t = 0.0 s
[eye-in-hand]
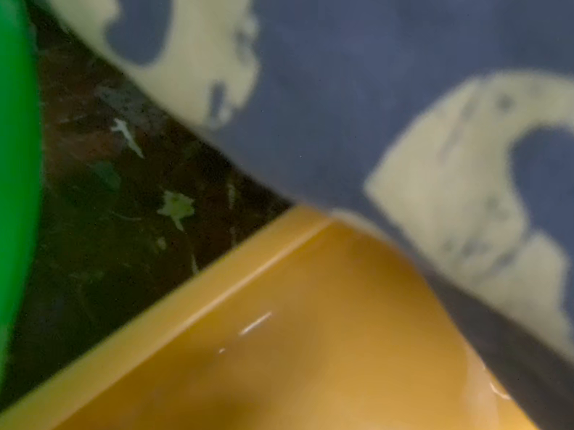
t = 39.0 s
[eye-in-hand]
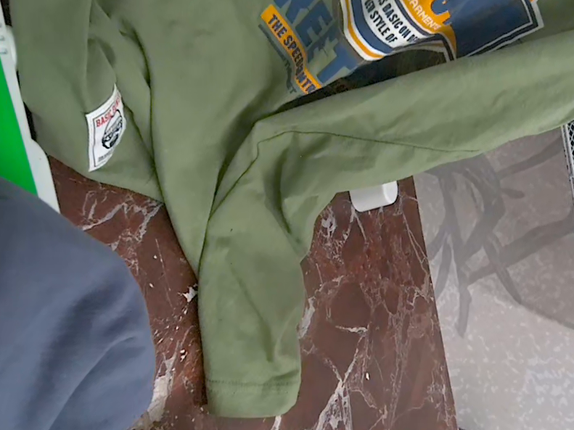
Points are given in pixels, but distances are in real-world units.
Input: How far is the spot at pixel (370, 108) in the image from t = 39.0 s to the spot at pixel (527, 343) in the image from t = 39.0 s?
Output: 48.7 cm
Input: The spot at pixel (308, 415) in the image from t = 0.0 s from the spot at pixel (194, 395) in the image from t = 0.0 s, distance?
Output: 3.2 cm
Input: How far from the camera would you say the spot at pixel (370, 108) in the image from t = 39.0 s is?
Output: 33.8 cm
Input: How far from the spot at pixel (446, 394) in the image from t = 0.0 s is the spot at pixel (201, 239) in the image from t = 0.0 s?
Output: 8.8 cm
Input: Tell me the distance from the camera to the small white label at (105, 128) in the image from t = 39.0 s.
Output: 29.2 cm
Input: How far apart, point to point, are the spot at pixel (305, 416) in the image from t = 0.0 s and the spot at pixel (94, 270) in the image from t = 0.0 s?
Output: 6.9 cm
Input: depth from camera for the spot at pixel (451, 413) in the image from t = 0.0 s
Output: 14.7 cm
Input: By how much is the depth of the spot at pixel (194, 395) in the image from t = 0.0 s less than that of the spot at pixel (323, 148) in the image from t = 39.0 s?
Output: 23.3 cm
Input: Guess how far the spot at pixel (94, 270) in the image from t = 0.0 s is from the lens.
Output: 13.2 cm
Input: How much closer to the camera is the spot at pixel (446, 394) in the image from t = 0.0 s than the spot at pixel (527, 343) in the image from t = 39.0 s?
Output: 51.0 cm
